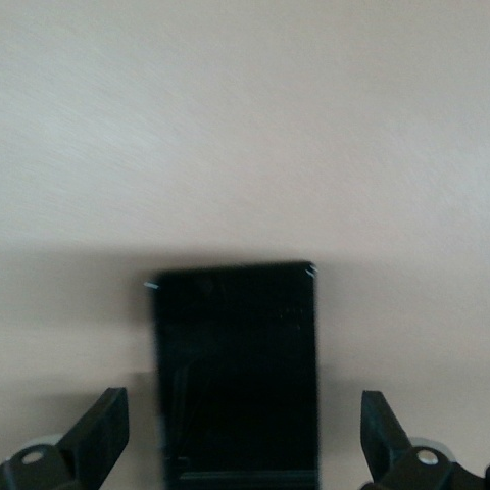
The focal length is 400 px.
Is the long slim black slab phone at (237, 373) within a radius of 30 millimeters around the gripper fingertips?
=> Yes
